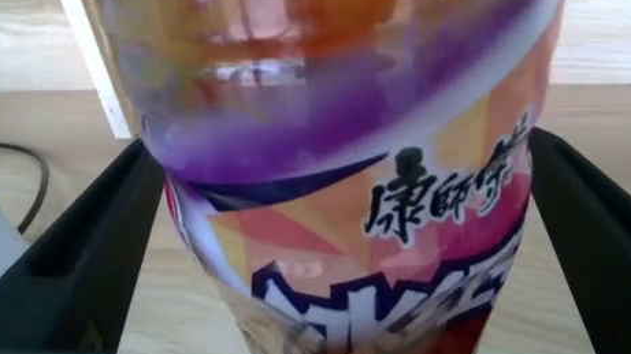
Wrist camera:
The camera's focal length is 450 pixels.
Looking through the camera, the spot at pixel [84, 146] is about 37.0 cm away.
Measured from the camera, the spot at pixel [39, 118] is 43.1 cm away.
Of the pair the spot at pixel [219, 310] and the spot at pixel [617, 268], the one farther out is the spot at pixel [219, 310].
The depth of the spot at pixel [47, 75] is 48.6 cm.
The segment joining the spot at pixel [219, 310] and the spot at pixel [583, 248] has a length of 16.2 cm.
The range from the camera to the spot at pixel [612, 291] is 8.4 cm.
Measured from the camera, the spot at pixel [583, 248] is 9.3 cm away.
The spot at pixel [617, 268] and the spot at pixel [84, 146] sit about 38.3 cm from each other.
